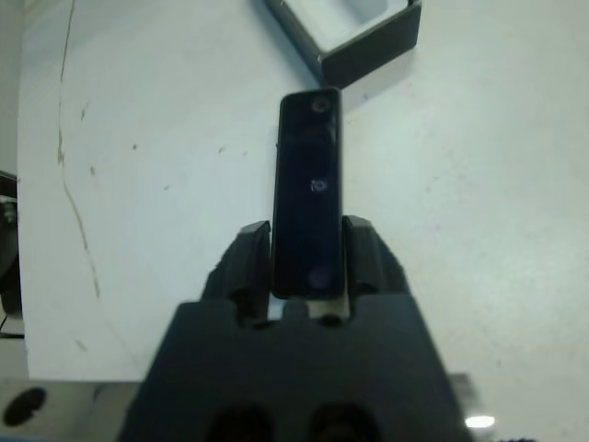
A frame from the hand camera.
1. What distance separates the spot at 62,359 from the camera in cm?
13.9
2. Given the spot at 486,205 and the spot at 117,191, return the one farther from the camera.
spot at 117,191
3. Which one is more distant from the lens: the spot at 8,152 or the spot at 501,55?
spot at 8,152
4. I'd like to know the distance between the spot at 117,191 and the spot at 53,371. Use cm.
10.0
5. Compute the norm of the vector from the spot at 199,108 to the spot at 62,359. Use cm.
15.2
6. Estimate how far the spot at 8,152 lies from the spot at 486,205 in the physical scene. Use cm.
30.4
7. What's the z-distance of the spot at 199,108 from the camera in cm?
15.4
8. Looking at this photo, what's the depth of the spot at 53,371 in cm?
13.8
